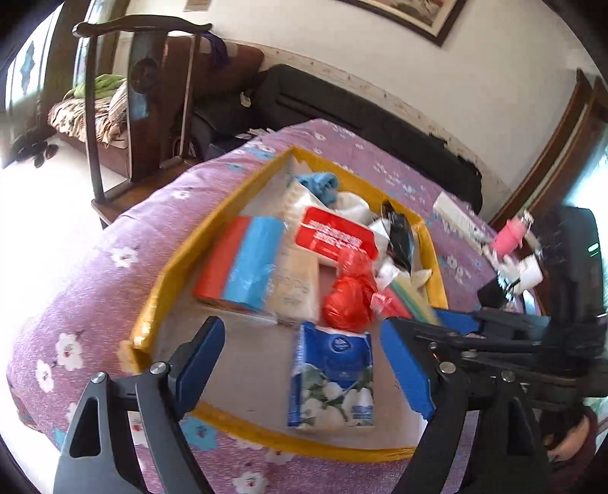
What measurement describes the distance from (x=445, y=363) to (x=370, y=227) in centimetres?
17.5

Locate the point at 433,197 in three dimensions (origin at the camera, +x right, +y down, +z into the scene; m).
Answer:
(0.385, -0.173, 0.595)

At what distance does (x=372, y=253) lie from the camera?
0.214m

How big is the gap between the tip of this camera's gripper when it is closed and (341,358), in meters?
0.043

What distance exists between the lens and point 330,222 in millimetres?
214

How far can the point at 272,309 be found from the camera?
158 mm

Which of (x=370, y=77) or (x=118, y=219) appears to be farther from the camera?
(x=370, y=77)

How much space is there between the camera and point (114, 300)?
11.9cm

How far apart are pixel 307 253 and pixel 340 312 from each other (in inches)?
2.48

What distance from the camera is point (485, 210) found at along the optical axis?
159.8 centimetres

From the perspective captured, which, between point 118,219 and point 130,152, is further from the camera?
point 130,152

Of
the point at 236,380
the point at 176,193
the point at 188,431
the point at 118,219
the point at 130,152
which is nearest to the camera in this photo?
the point at 188,431

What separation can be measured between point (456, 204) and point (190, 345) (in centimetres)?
81.7

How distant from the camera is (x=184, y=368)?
68 millimetres

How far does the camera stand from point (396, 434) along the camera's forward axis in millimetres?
137

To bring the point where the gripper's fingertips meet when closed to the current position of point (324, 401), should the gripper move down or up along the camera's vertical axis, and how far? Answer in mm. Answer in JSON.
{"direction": "down", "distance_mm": 51}

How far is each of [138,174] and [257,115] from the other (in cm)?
105.5

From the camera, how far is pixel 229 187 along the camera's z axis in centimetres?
24.6

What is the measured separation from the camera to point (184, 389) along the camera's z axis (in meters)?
0.062

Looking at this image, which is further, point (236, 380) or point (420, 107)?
point (420, 107)

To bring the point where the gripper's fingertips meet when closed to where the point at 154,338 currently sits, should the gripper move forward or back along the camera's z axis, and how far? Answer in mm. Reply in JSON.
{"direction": "back", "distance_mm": 32}

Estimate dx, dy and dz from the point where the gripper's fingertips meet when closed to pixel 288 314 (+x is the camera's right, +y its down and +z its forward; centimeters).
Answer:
(-1.0, 0.7, 3.1)

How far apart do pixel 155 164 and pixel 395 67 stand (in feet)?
5.438

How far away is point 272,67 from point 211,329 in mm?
1785

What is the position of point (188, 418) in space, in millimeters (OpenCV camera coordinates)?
(-67, 95, 100)

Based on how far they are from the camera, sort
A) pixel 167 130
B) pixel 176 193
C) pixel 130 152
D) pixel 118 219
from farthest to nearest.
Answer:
pixel 167 130 > pixel 130 152 > pixel 176 193 > pixel 118 219

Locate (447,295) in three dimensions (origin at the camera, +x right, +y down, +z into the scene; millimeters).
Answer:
(217, 60, 300)
